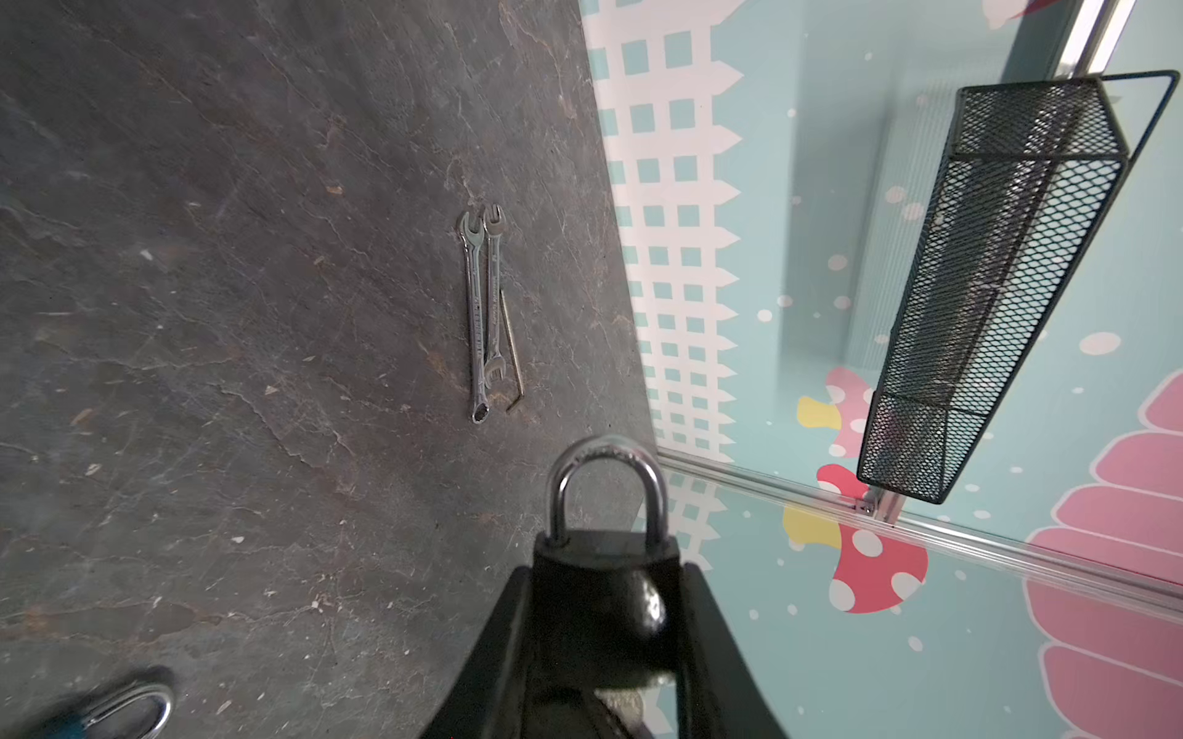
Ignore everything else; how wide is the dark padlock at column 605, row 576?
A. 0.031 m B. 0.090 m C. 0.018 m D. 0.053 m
A
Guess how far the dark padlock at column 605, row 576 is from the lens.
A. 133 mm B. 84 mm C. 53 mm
B
